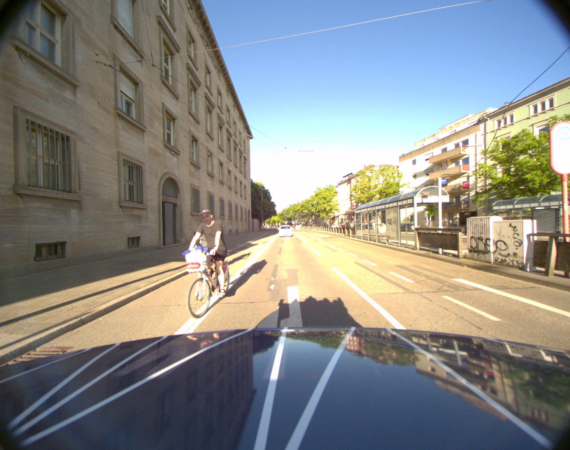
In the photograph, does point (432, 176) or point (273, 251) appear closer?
point (273, 251)

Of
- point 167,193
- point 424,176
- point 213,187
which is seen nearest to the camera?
point 167,193

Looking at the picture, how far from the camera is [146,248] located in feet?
34.5

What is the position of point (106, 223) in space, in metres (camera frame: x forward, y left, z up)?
(8.24, 7.41, 0.15)

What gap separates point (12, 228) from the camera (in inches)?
213

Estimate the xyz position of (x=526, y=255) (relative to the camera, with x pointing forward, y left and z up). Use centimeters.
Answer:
(521, -625, -74)

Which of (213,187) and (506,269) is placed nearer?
(506,269)

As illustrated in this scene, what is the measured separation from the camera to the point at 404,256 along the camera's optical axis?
9279mm

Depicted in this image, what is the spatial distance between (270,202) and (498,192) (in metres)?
47.3

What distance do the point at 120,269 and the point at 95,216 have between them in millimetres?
2540

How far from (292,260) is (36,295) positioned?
7.66 meters

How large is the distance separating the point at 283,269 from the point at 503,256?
21.6 feet

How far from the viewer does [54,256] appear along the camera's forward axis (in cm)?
661

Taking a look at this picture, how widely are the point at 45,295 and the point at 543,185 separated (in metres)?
37.6

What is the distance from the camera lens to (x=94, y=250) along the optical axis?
7.71 meters

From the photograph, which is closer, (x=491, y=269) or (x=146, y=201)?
(x=491, y=269)

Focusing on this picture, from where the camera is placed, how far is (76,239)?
7.09 metres

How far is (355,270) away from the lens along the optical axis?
7010mm

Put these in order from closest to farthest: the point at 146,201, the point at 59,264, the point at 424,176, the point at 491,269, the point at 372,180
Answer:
1. the point at 491,269
2. the point at 59,264
3. the point at 146,201
4. the point at 424,176
5. the point at 372,180

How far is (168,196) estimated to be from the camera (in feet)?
42.6

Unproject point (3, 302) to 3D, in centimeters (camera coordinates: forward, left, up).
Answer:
(420, 593, -158)

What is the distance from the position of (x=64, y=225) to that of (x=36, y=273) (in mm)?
1616

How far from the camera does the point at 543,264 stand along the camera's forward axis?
4.88m
